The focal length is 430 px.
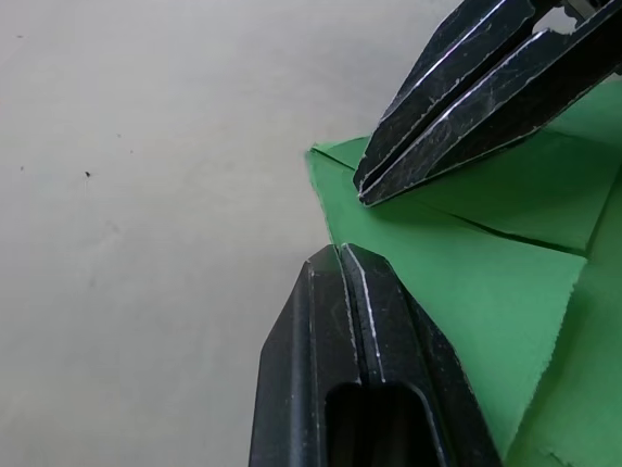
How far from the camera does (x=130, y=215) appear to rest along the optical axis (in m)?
0.11

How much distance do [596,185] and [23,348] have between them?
14.0 cm

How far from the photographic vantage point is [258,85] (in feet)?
0.43

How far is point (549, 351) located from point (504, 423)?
0.056 feet

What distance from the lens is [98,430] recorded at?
8.4 centimetres

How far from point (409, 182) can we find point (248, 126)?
5.3 centimetres

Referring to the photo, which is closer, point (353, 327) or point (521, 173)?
point (353, 327)

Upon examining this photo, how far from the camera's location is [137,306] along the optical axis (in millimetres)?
98

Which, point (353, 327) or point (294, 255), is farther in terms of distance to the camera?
point (294, 255)

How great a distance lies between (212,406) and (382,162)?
0.211ft

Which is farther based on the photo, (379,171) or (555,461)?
(379,171)

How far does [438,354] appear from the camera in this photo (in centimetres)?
6.5

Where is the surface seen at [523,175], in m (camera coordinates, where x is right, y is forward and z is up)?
(0.054, 0.109, 0.015)

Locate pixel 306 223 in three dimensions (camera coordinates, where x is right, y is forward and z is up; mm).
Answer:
(-1, 108, 3)

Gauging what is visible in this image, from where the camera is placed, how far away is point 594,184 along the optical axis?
0.10 m

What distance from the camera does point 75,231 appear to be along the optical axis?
0.356ft

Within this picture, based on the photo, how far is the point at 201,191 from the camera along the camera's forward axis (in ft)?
0.37

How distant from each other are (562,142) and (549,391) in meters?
0.07

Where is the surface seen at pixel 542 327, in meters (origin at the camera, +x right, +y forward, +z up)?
(0.047, 0.086, -0.019)

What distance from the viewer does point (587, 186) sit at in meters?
0.10

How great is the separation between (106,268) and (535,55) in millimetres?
104
